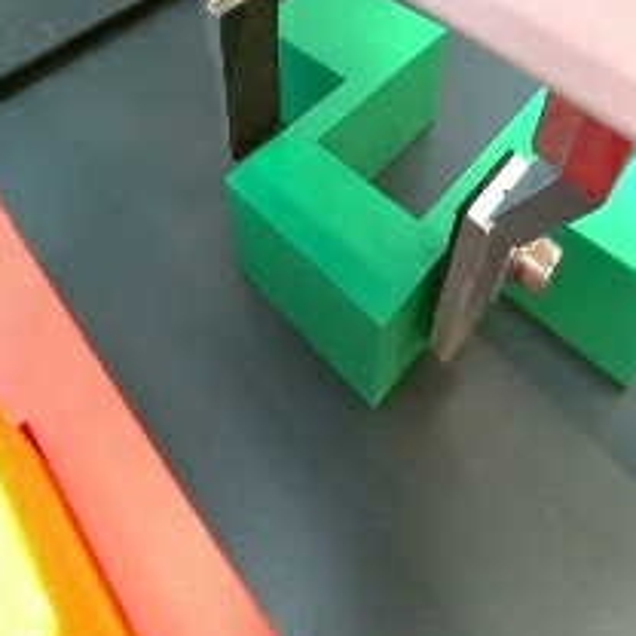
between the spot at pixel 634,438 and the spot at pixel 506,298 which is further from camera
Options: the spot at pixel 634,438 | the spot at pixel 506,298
the spot at pixel 506,298
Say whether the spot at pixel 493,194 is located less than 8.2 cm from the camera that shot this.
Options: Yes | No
No
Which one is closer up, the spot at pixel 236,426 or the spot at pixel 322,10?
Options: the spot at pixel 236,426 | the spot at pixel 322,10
the spot at pixel 236,426
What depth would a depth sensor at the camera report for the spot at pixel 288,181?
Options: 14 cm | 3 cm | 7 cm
14 cm
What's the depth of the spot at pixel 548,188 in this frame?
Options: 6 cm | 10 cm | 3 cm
10 cm
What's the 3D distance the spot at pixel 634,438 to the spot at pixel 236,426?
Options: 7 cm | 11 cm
11 cm
